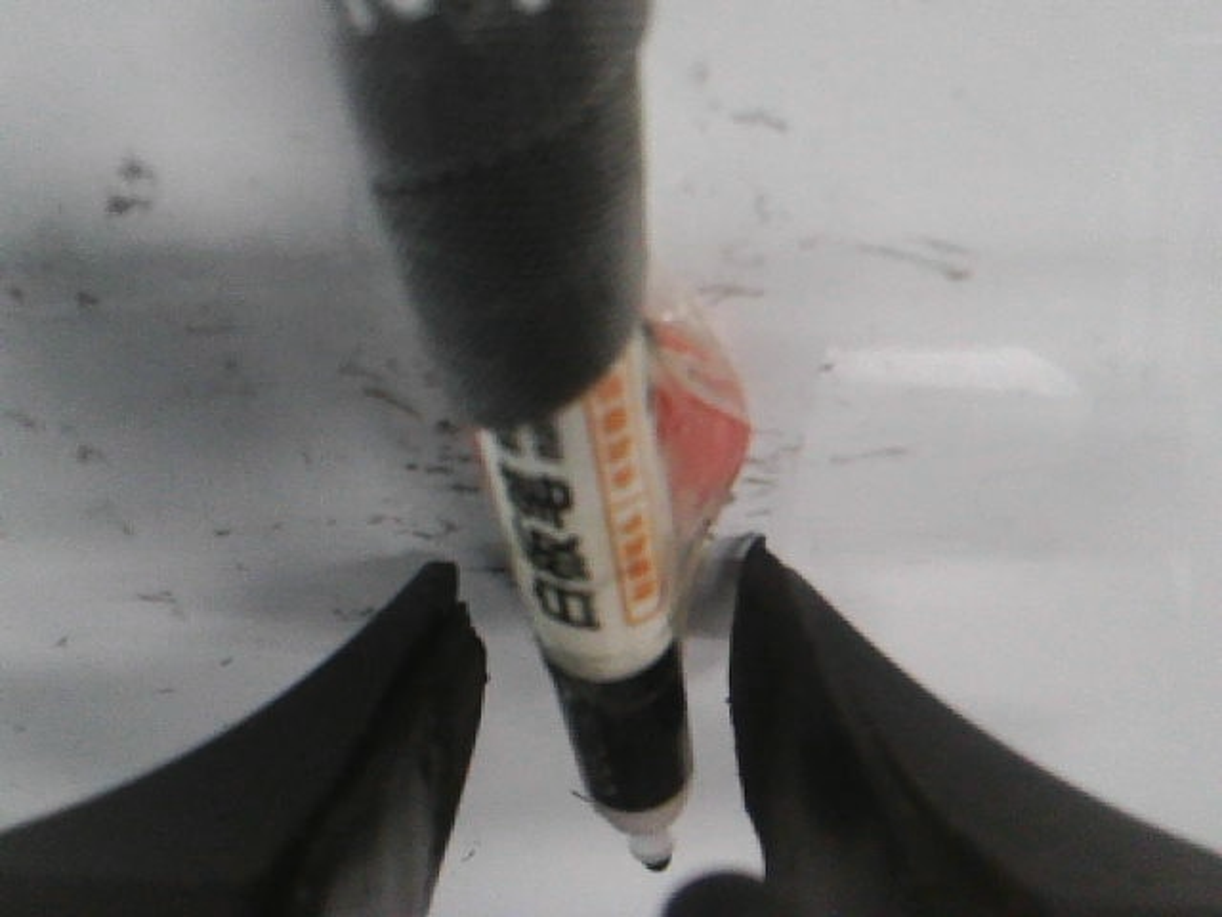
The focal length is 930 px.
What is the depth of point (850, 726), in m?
0.083
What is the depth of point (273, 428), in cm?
11.0
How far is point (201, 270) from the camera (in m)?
0.095
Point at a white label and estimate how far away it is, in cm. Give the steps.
Pixel: (579, 491)
Opposite edges: (503, 528), (667, 502)
Span in the image = √((667 - 503)² + (528 - 502)²) = 166 px
Physical span ≈ 1.6 cm
Distance = focal length × physical span / span in the image = 930 × 1.6 / 166 = 9.0 cm
